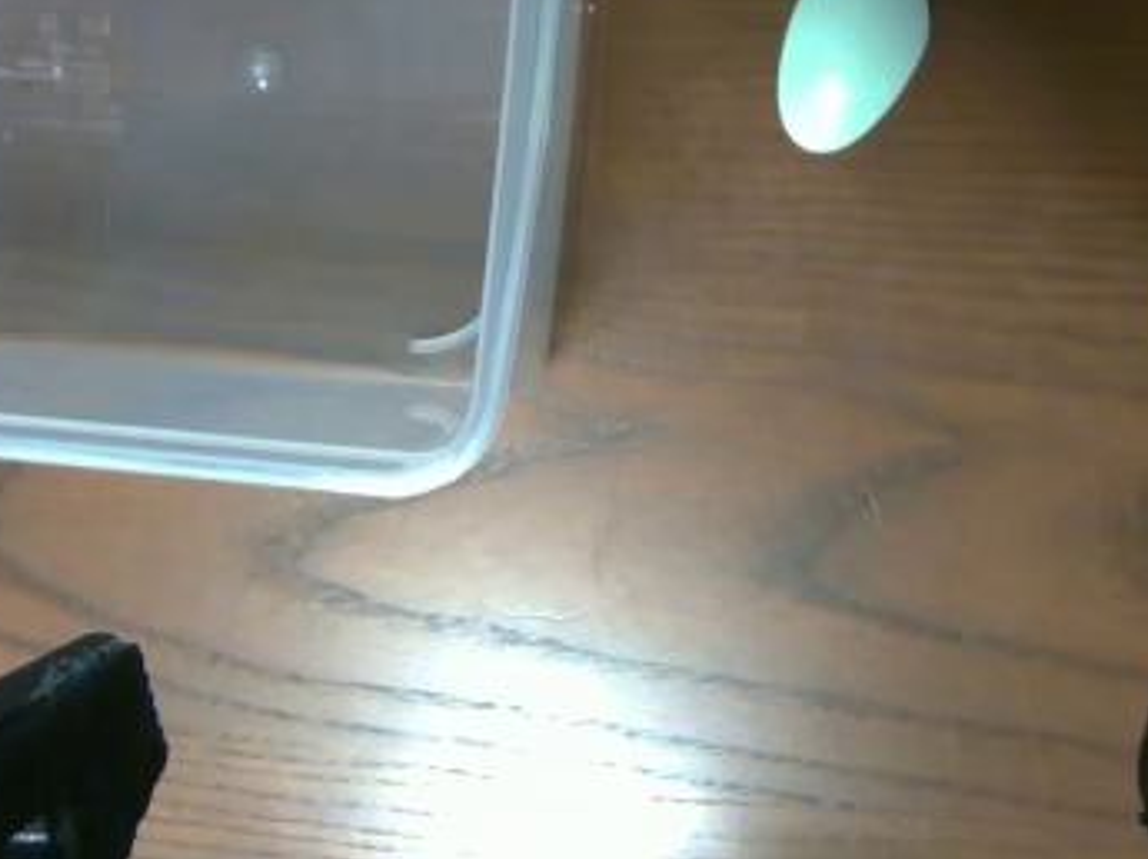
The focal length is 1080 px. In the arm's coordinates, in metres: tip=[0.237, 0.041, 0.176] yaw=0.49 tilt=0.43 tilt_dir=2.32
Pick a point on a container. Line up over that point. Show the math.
Container: at (78, 44)
Where the gripper would land: (720, 470)
Error right in the picture: about -0.180 m
Error up in the picture: about 0.114 m
Picture right, in the arm's axes = (cos(yaw), sin(yaw)) = (cos(0.49), sin(0.49)) = (0.882, 0.471)
Picture up, in the arm's axes = (-sin(yaw), cos(yaw)) = (-0.471, 0.882)
Move = error right * picture right + error up * picture up = -0.180 * (0.882, 0.471) + 0.114 * (-0.471, 0.882) = (-0.212, 0.016) m
Target = tip + move = (0.237, 0.041) + (-0.212, 0.016) = (0.025, 0.057) m
Distance to move = sqrt((-0.212)^2 + 0.016^2) = 0.213 m
Lined up before the move (within 0.02 m)? 0.213 >= 0.02, so no
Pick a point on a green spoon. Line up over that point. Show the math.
Green spoon: at (860, 18)
Where the gripper would land: (720, 470)
Error right in the picture: about 0.033 m
Error up in the picture: about 0.113 m
Picture right, in the arm's axes = (cos(yaw), sin(yaw)) = (cos(0.49), sin(0.49)) = (0.882, 0.471)
Picture up, in the arm's axes = (-sin(yaw), cos(yaw)) = (-0.471, 0.882)
Move = error right * picture right + error up * picture up = 0.033 * (0.882, 0.471) + 0.113 * (-0.471, 0.882) = (-0.024, 0.115) m
Target = tip + move = (0.237, 0.041) + (-0.024, 0.115) = (0.213, 0.156) m
Distance to move = sqrt((-0.024)^2 + 0.115^2) = 0.117 m
Lined up before the move (within 0.02 m)? 0.117 >= 0.02, so no
